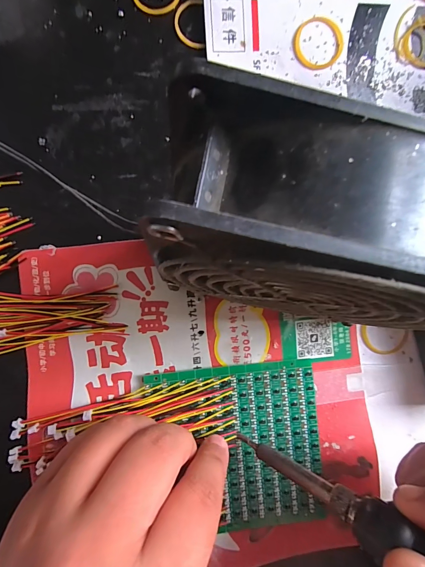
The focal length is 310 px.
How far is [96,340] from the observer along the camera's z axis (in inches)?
7.14

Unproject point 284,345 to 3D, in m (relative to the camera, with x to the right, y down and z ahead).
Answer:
(0.044, 0.038, 0.190)

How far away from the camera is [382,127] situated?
74 millimetres

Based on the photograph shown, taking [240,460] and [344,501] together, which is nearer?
[344,501]

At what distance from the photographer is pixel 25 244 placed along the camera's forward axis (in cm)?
17.9

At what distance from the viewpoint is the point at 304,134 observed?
7.8 cm

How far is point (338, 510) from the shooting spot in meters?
0.132

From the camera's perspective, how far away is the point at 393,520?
0.119 metres

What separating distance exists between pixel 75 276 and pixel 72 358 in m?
0.048

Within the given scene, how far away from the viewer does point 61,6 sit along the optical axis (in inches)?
7.32

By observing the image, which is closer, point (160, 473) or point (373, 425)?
point (160, 473)

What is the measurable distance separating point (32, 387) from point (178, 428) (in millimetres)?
91

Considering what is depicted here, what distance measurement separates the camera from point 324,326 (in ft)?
0.633

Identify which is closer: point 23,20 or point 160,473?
point 160,473

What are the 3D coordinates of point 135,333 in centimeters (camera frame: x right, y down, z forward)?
(-4.5, 3.0, 18.0)

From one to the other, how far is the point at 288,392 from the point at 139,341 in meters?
0.094

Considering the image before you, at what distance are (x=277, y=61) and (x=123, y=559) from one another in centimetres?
25.9

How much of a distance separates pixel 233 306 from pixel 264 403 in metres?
0.061

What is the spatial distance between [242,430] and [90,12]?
26.9 cm

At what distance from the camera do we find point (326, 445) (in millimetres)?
186

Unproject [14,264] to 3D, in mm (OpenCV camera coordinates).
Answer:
(-114, -11, 177)
